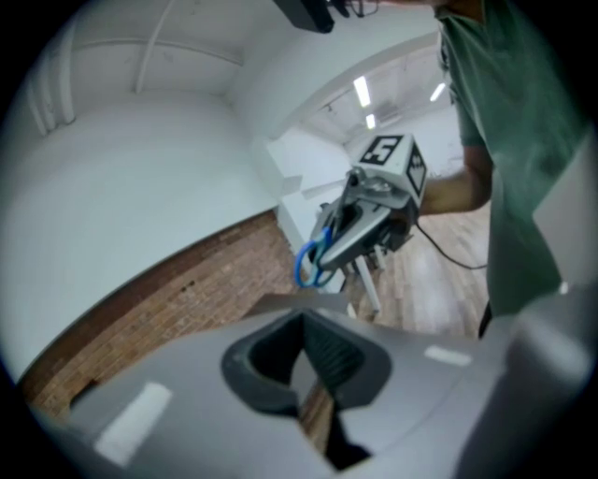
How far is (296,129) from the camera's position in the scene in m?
2.581

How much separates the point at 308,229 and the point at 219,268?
1.064 metres

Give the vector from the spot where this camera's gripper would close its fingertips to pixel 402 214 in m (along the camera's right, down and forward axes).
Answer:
(0.107, -0.080, 0.026)

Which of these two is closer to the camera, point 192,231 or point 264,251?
point 192,231

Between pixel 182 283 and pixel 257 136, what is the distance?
1.592 meters

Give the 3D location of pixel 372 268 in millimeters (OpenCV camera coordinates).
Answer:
(1118, 454, 2001)

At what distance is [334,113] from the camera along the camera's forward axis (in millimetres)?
3096

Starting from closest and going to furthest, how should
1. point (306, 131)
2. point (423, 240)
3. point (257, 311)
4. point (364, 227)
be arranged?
point (364, 227), point (257, 311), point (423, 240), point (306, 131)

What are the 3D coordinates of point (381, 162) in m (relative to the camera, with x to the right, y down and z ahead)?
(0.096, -0.090, 0.140)

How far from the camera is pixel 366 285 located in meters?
1.233

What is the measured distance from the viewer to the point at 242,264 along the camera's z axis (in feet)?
3.810

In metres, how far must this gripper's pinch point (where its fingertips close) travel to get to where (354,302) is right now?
1.773

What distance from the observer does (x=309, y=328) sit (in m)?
0.092

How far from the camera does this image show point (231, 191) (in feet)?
3.650

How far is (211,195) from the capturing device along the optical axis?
3.176 feet

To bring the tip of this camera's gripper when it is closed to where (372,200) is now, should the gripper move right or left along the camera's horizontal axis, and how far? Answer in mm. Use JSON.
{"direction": "right", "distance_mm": 80}

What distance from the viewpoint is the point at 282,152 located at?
144.6 cm

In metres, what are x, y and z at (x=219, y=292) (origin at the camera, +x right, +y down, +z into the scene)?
(-0.612, 0.409, 0.946)

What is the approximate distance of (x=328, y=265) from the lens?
0.489 ft

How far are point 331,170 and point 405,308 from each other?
124.12 inches

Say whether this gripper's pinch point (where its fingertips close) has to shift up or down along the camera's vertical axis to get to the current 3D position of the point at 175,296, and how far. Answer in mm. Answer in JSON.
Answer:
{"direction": "down", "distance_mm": 327}

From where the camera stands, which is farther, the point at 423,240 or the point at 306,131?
the point at 306,131

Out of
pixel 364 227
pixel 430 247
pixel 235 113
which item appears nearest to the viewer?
pixel 364 227

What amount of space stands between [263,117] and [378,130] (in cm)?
556.3

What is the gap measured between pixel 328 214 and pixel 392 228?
92mm

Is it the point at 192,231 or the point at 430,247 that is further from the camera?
the point at 430,247

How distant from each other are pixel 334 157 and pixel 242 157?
11.155 ft
